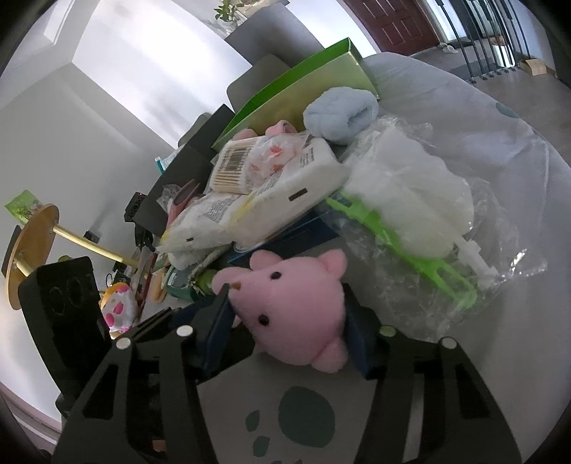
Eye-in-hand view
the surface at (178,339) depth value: 6.9 centimeters.
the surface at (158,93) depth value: 108.9 centimeters.
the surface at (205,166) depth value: 33.5 centimeters.
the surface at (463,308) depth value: 6.8 centimeters.
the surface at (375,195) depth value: 10.2 centimeters.
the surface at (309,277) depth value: 10.0 centimeters.
